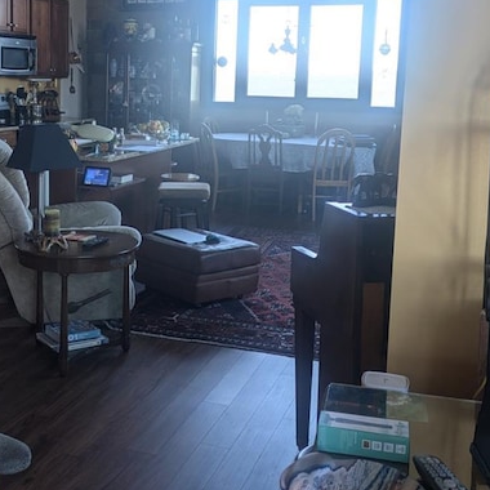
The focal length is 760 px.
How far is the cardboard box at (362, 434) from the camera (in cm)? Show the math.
Opposite edges: (316, 430), (409, 444)
Real span ~ 19.2 cm
Span in the image = sqrt((409 - 316)**2 + (444 - 430)**2) = 94 px
Distance = focal length * real span / span in the image = 760 * 19.2 / 94 = 155.2 cm
